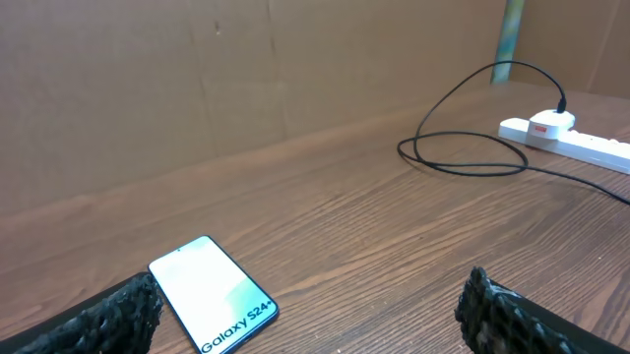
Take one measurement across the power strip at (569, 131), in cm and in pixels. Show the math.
Real size ≈ 6.4 cm
Edge pixels: (563, 154), (573, 118)
Size in the image = √((573 - 563)² + (154 - 118)²) = 37 px
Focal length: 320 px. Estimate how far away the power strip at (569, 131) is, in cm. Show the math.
Depth = focal length · real size / size in the image = 320 · 6.4 / 37 = 55.4 cm
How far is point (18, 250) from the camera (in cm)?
40.3
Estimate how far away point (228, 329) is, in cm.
26.8
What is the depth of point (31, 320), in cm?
30.8
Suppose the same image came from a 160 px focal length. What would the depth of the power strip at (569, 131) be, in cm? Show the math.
Depth = focal length · real size / size in the image = 160 · 6.4 / 37 = 27.7 cm
